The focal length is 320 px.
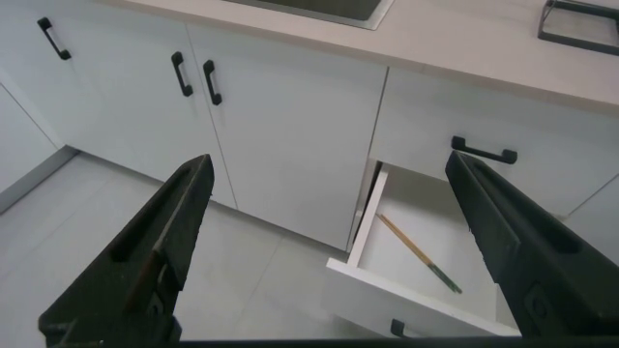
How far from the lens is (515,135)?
1.657 ft

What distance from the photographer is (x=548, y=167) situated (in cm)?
52.5

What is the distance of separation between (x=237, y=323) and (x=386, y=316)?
564 mm

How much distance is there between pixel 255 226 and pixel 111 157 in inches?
22.61

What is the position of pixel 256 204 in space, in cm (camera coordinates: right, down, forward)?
(-15.1, 9.8, 99.5)

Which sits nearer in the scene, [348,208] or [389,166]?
[389,166]

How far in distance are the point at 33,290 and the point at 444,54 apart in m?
1.32

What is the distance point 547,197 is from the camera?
0.57 m

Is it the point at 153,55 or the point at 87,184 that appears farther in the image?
the point at 87,184

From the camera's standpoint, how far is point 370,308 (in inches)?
22.38

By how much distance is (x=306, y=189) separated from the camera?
0.84 m

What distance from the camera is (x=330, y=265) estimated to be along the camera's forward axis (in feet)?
1.72

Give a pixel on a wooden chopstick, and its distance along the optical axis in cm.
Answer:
(417, 253), 71.5 cm

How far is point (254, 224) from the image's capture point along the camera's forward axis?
1150mm

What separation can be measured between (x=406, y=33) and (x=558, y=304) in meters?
0.54

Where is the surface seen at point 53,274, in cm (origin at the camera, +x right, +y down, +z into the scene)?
(-82.1, 33.4, 104.2)

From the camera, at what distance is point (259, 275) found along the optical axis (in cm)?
104.2

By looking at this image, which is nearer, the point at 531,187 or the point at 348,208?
the point at 531,187

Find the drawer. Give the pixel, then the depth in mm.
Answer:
(363, 232), 593 mm
